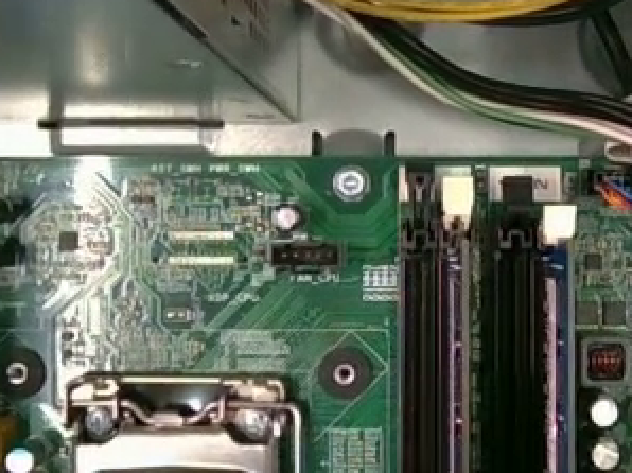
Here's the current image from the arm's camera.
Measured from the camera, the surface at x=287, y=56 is 18 cm away.
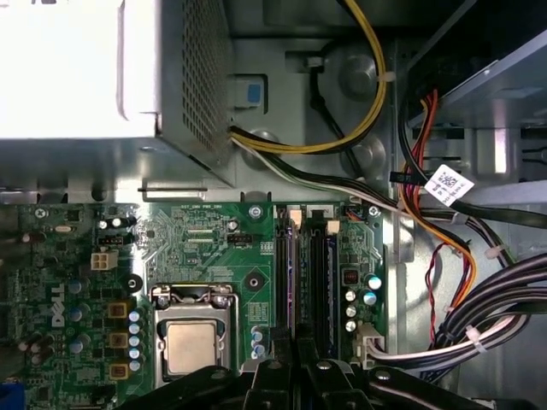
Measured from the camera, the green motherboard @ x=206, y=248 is 21 cm away.
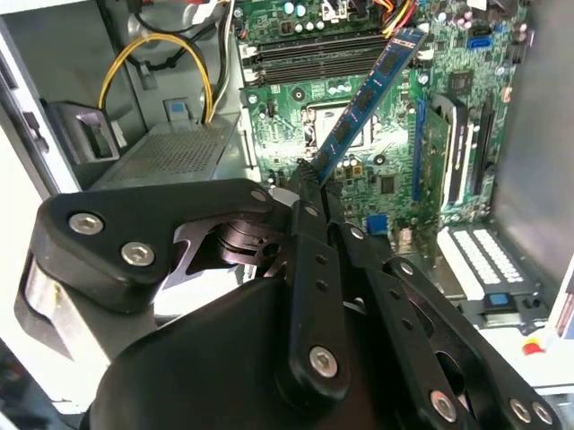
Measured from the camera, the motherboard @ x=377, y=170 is 37 cm away.
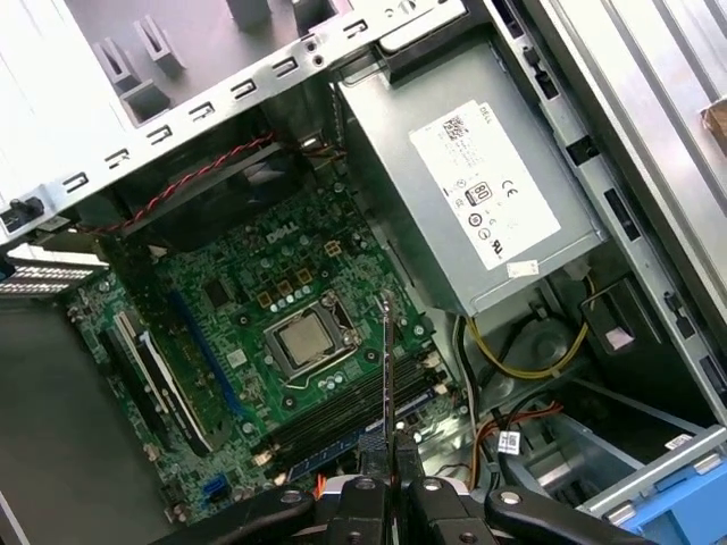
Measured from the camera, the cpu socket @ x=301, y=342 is 35 cm away.
